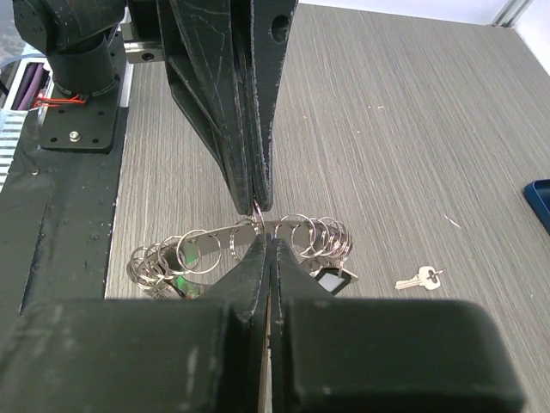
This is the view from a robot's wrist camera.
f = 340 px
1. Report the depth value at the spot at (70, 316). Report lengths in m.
0.034 metres.
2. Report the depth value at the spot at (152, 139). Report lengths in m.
0.375 metres.
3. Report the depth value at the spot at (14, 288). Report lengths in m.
0.273 metres.
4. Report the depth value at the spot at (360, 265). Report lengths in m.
0.343 metres.
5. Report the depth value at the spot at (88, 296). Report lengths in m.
0.283 metres.
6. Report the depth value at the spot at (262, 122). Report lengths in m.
0.140 metres.
